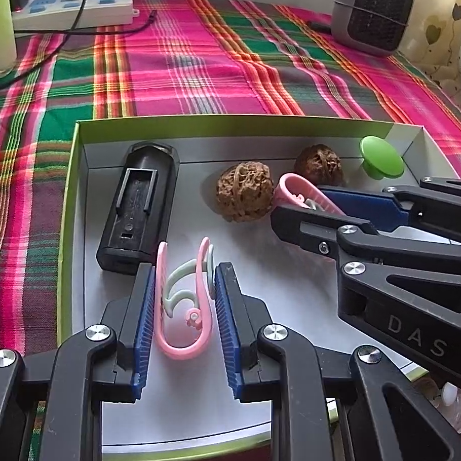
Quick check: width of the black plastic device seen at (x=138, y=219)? Around 1.0 inches, I'd say.
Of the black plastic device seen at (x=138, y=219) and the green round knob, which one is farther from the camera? The green round knob is further.
